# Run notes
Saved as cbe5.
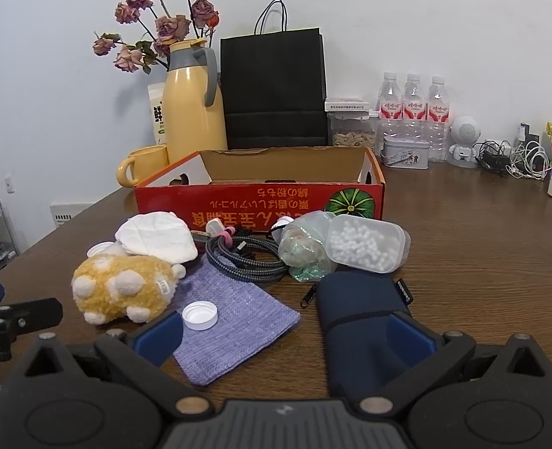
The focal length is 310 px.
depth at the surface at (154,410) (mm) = 51
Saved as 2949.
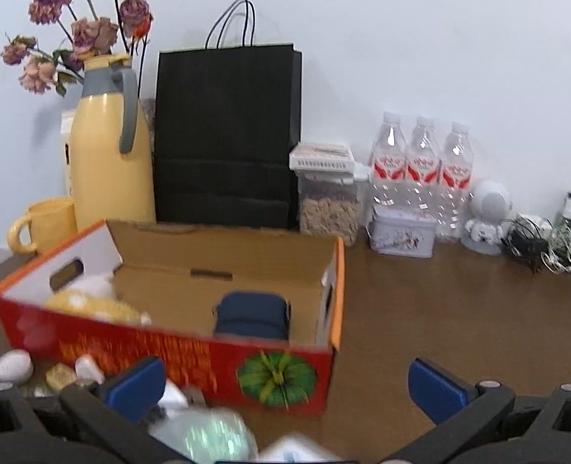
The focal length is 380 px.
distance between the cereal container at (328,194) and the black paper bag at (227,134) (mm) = 199
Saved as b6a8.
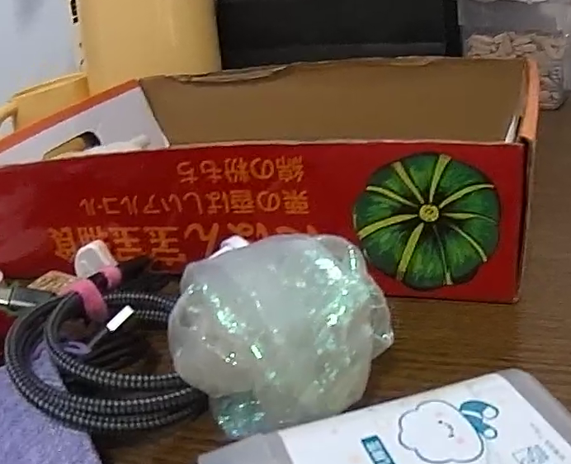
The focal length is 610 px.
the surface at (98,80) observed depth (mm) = 593
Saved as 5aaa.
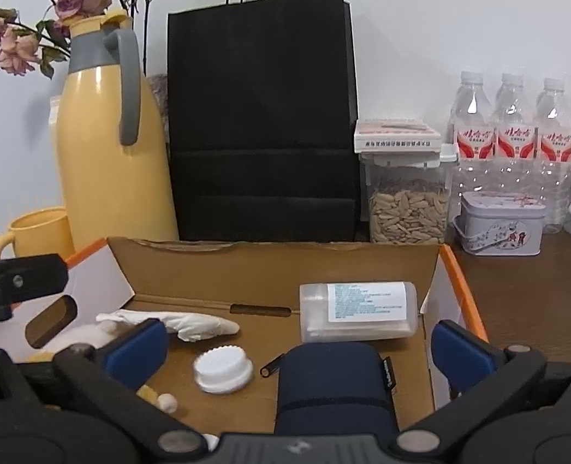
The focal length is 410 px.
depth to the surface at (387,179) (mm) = 473
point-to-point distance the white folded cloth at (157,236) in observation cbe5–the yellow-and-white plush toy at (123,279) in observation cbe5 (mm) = 85
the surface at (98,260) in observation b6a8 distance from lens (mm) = 296
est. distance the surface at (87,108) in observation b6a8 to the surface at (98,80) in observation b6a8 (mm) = 147
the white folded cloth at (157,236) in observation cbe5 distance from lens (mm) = 304
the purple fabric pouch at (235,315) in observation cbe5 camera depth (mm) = 259
